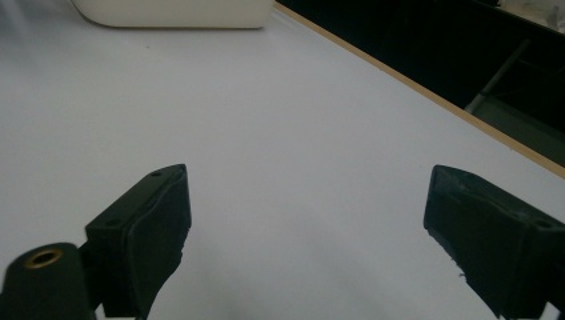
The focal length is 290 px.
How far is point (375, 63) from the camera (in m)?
0.517
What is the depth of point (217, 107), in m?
0.252
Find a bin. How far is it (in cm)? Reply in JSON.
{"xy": [173, 15], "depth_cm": 33.0}
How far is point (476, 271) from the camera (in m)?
0.077
